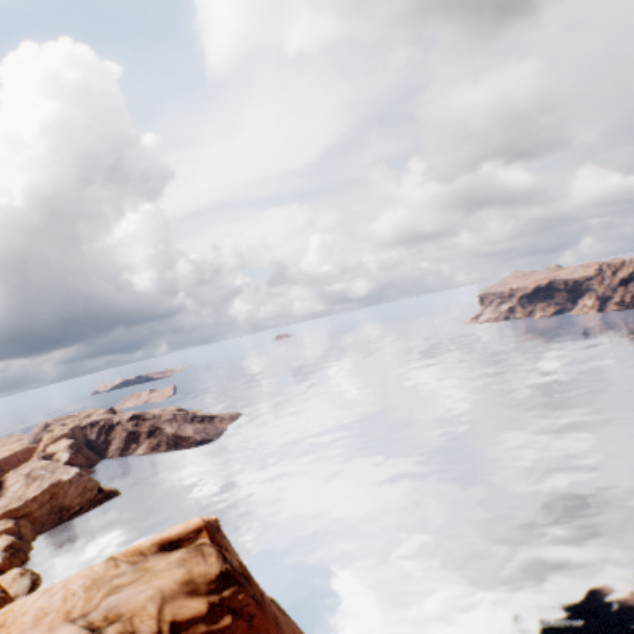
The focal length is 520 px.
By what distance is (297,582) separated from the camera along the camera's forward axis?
49879mm

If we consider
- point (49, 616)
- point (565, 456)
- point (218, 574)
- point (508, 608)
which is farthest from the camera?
point (565, 456)

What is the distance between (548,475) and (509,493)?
21.1 feet

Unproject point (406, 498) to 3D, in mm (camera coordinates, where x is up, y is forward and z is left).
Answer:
(-23594, 65834, -11036)

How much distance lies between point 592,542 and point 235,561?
139 feet

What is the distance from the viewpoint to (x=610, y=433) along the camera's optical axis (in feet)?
249

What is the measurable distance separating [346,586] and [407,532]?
37.6 feet

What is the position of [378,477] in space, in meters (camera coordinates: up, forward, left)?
(-23.77, 74.69, -8.57)

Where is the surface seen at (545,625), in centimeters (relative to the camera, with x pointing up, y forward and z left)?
(-2351, 3923, -1702)

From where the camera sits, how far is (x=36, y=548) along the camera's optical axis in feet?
229

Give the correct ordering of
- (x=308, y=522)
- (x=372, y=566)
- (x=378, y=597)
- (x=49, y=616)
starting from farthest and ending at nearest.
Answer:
(x=308, y=522) → (x=372, y=566) → (x=378, y=597) → (x=49, y=616)

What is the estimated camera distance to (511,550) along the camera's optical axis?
165 ft

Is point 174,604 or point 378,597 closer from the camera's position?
point 174,604

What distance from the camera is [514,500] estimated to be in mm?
60605

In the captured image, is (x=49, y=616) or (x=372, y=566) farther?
(x=372, y=566)

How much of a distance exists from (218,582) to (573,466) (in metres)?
60.8

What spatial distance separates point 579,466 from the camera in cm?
6694

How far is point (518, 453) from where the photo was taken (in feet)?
245

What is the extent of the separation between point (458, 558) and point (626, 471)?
2586 cm

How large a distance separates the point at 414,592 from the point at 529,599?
917 centimetres

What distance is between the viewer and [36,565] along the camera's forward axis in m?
64.0

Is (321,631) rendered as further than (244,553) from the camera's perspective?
No

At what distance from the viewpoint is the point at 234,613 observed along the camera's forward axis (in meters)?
17.0
